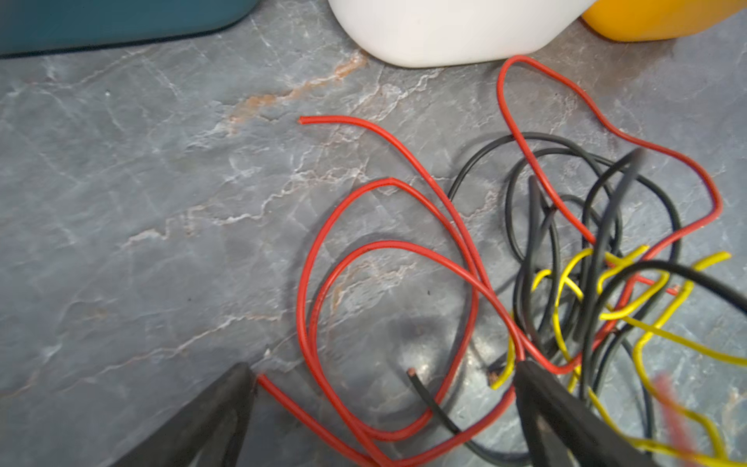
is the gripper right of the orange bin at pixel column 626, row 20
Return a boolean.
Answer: false
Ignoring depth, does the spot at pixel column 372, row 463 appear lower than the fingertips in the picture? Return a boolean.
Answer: true
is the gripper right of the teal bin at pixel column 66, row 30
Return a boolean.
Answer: true
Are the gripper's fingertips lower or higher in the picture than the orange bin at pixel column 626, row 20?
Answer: lower
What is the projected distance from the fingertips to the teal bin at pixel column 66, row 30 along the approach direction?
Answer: ~2.1 inches
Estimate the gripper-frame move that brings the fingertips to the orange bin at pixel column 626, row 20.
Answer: right by 6.2 inches / up by 4.9 inches / forward by 5.5 inches
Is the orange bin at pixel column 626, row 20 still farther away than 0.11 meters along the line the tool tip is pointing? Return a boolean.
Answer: true
